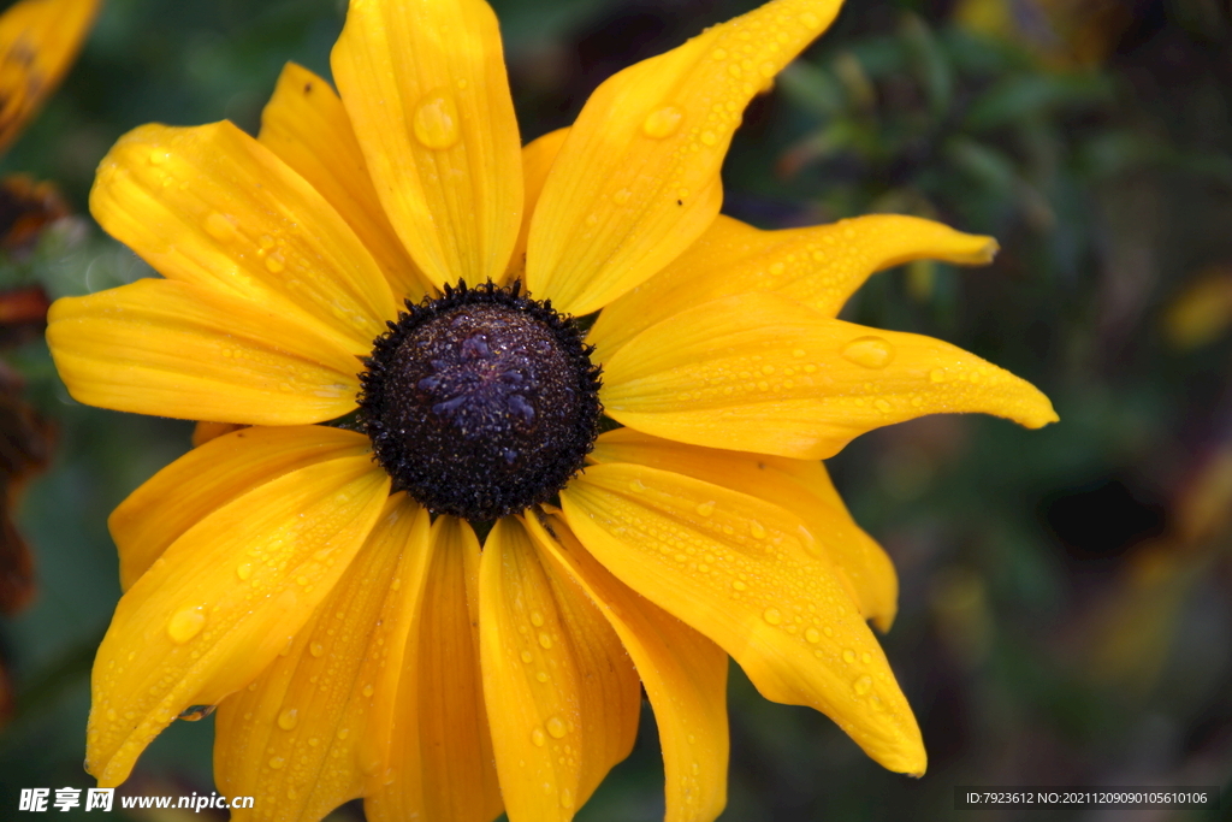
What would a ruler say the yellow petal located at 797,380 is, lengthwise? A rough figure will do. Probably 0.03 m.
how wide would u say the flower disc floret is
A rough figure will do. I'd say 0.02 m.
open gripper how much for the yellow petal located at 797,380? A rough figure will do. I'd estimate 0.01 m.
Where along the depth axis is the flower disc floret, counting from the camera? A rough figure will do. 0.11 m.
